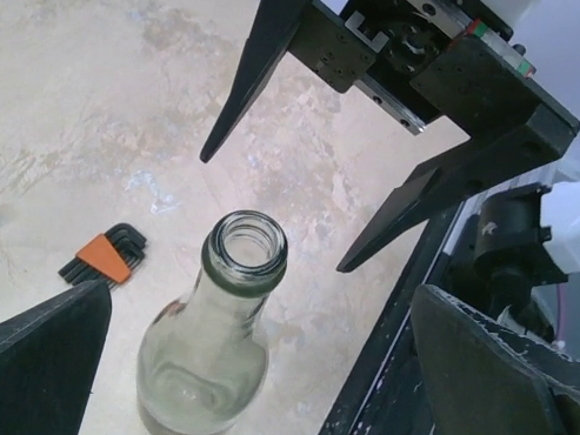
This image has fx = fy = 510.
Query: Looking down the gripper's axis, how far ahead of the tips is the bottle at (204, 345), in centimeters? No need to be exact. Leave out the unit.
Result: 4
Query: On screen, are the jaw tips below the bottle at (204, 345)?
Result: no
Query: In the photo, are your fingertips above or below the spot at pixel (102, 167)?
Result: below
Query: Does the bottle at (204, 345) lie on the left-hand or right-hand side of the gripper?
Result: left
